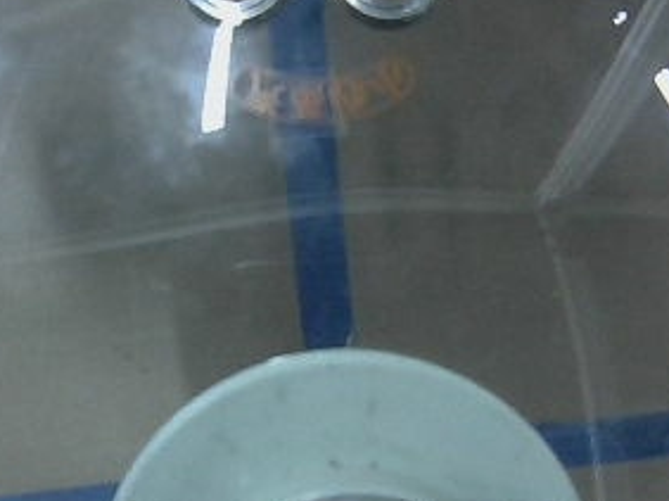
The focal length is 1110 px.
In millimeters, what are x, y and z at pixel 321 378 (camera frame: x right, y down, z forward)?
(-2, 16, 140)

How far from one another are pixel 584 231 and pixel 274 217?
58 mm

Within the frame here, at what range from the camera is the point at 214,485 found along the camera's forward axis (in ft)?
0.46

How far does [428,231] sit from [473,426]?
2.80 inches

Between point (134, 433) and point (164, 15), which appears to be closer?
point (164, 15)

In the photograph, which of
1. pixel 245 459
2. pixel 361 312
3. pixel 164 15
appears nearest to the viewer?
pixel 245 459

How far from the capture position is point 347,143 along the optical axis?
202mm

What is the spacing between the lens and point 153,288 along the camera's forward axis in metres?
0.21

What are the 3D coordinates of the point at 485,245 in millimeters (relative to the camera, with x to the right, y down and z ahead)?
(28, -1, 210)

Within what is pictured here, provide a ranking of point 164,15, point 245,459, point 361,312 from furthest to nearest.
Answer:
point 361,312, point 164,15, point 245,459

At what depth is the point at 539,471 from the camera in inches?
5.70

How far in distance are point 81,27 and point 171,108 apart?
0.068 ft

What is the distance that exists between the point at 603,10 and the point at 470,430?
0.297 feet

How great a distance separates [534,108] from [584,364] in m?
0.05

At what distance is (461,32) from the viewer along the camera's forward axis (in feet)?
0.65

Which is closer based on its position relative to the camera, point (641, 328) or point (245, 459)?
point (245, 459)

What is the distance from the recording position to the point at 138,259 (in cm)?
20.4

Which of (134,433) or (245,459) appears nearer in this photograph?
(245,459)

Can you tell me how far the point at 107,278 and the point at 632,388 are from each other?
10.4cm

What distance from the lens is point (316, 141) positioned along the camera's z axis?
0.20 meters

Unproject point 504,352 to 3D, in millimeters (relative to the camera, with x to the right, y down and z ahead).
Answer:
(33, 20, 217)

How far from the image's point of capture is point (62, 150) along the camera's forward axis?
196 mm

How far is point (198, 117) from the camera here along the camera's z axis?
7.78 inches
